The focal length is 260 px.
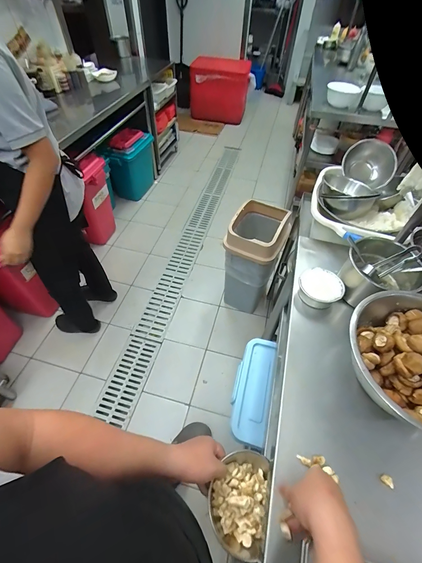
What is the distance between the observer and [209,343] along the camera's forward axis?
1.683 metres

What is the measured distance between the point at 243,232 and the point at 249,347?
0.734m

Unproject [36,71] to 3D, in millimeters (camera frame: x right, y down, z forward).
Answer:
(-1330, -1594, 2002)

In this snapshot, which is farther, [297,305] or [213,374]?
[213,374]

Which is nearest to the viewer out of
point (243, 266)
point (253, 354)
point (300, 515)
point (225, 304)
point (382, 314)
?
point (300, 515)

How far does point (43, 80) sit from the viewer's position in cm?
196.5

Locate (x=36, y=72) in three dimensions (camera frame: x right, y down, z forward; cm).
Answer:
(-132.2, -158.1, 199.3)

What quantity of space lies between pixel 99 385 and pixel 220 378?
0.706m

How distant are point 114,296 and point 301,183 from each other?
72.09 inches

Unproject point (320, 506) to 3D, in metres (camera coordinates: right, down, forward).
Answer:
(0.146, 0.300, 0.351)

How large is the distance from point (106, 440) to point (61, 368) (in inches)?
56.68

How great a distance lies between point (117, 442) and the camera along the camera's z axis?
40.4cm

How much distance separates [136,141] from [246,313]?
71.24 inches

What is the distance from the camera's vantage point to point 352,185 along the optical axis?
925mm

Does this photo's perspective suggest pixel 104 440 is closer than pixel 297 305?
Yes

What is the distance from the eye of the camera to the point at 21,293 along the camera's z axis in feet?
5.303

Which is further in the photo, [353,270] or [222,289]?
[222,289]

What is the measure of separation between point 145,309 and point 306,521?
1.643 metres

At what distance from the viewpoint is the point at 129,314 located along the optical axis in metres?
1.848

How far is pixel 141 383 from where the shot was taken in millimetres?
1539

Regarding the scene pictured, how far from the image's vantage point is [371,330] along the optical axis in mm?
566

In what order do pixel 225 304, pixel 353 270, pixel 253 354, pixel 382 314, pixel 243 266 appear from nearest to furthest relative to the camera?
1. pixel 382 314
2. pixel 353 270
3. pixel 253 354
4. pixel 243 266
5. pixel 225 304

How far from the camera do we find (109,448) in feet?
1.288
